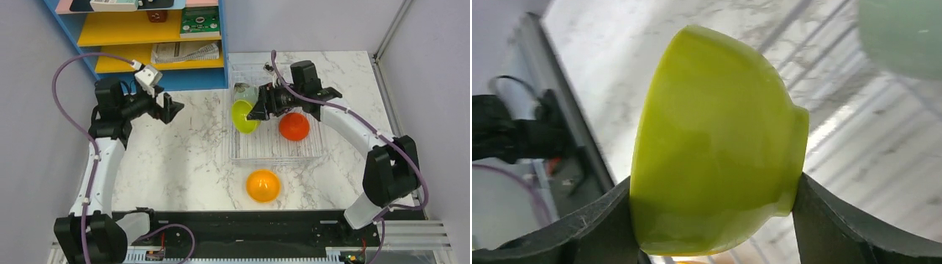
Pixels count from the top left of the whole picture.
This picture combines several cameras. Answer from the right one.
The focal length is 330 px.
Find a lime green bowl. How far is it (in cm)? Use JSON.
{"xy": [712, 144], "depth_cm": 11.1}
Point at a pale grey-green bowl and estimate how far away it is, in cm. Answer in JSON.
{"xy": [926, 9], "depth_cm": 16.7}
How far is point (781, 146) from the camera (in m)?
0.12
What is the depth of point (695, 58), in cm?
12.0
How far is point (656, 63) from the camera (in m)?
0.44
